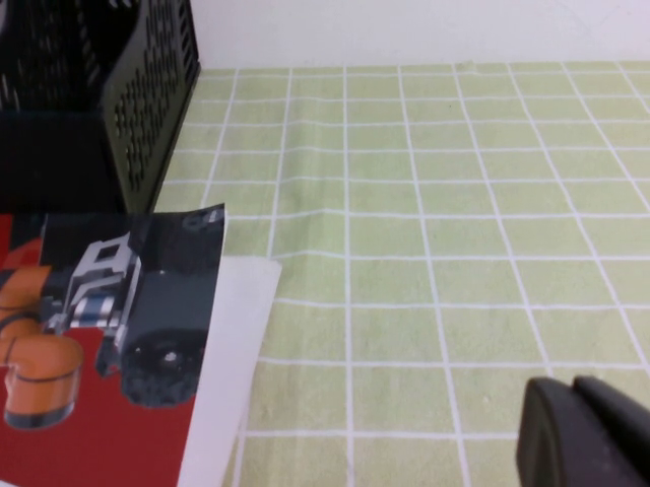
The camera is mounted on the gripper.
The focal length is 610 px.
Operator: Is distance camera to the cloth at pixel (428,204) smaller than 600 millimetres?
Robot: Yes
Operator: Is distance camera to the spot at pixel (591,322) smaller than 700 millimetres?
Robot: Yes
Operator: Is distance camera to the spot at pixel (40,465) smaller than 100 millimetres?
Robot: No
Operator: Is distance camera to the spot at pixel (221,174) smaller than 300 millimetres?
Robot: No
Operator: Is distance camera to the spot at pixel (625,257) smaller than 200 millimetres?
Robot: No
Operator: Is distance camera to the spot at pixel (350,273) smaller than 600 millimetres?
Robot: Yes
